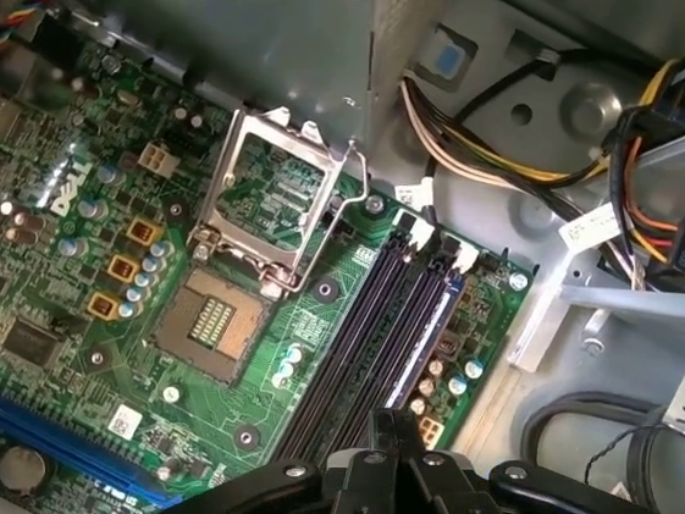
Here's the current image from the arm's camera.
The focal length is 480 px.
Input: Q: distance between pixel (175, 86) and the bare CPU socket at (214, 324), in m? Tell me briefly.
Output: From pixel (175, 86) to the bare CPU socket at (214, 324) it is 0.107 meters.
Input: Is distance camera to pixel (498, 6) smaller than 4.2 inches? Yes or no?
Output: no
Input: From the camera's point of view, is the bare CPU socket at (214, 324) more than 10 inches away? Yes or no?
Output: no
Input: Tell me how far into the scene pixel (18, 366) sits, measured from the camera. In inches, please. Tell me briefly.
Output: Measured from the camera, pixel (18, 366) is 8.6 inches away.
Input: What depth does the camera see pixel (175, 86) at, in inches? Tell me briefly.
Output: The z-distance from the camera to pixel (175, 86) is 8.6 inches.
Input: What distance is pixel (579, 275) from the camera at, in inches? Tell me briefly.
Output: The estimated depth of pixel (579, 275) from the camera is 8.5 inches.
